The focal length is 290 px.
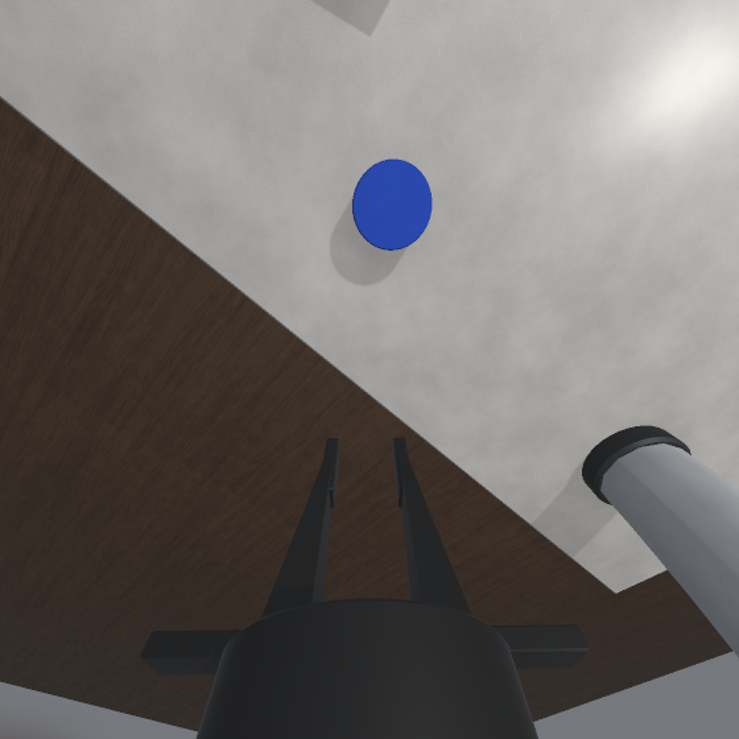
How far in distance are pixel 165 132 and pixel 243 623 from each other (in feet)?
9.146

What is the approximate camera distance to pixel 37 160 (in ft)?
2.949

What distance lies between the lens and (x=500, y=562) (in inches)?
71.65

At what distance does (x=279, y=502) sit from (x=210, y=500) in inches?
13.93

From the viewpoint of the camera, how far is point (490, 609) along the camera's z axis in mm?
2045

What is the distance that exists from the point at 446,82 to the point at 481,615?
2796 mm

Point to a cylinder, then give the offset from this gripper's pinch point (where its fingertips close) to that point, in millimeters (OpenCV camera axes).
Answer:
(392, 205), offset (16, -141, 16)

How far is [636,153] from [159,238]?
4.061ft

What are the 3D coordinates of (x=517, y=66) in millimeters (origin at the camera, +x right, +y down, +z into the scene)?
(85, -174, 169)

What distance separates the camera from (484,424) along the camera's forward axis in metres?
0.277

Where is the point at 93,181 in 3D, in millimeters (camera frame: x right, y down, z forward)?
(-868, -590, 925)

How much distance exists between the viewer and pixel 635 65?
17.0cm

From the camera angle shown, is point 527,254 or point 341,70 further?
point 527,254

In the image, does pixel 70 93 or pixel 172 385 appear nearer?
pixel 70 93

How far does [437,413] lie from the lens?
0.888 feet

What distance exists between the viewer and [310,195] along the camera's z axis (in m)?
0.194

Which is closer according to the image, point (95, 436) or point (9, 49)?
point (9, 49)

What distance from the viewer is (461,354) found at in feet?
0.806
